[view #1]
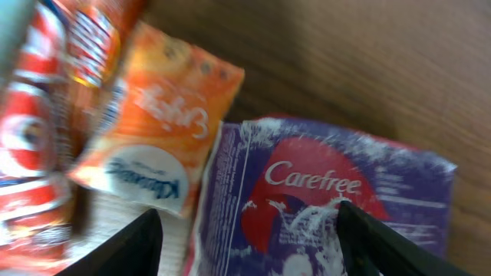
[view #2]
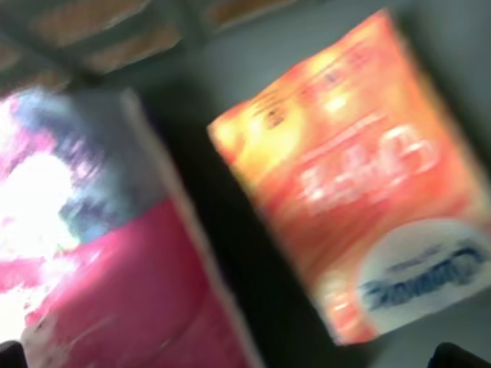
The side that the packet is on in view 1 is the left.
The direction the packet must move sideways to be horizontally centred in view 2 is left.
